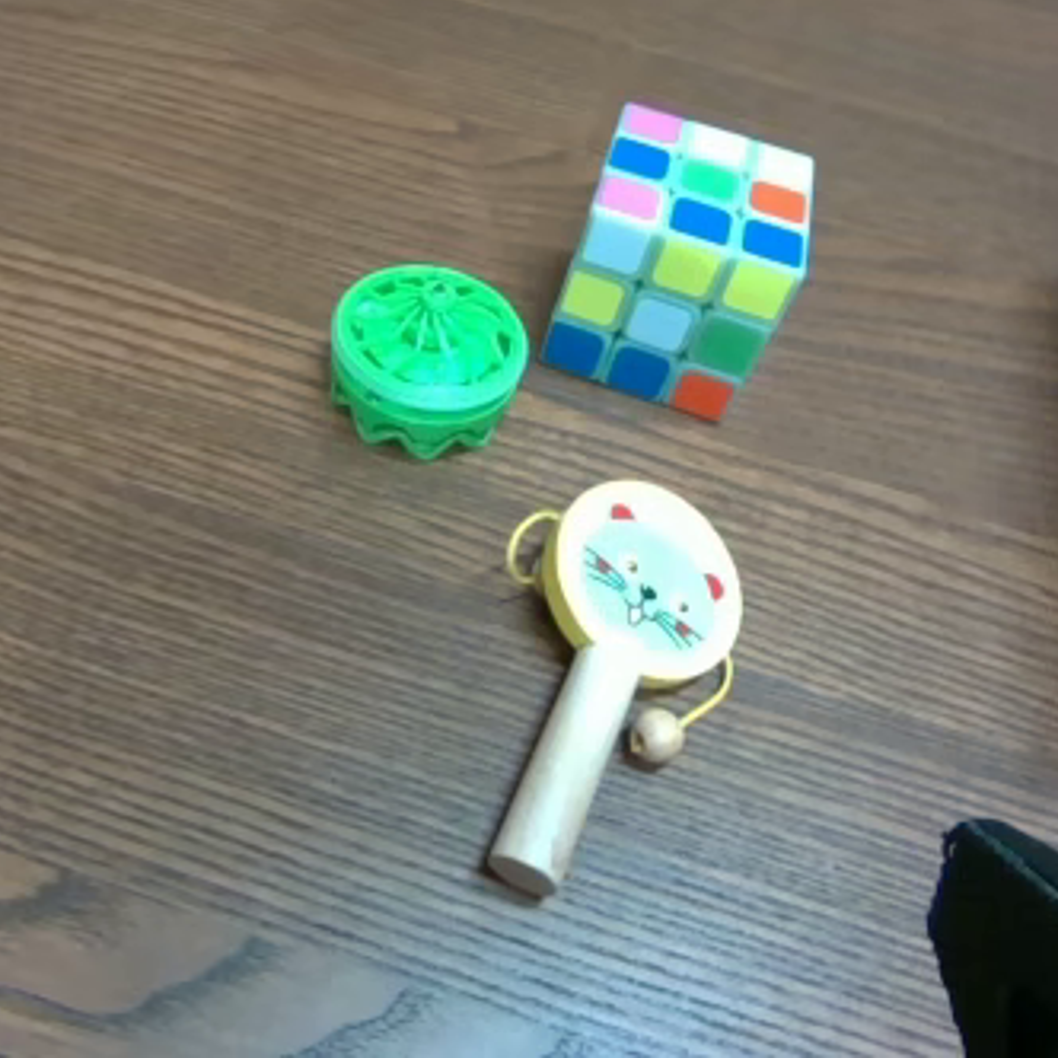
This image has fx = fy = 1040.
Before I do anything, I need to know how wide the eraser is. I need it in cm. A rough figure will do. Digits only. not in frame
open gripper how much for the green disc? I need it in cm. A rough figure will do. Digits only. 5
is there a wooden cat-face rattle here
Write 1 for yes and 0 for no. 1
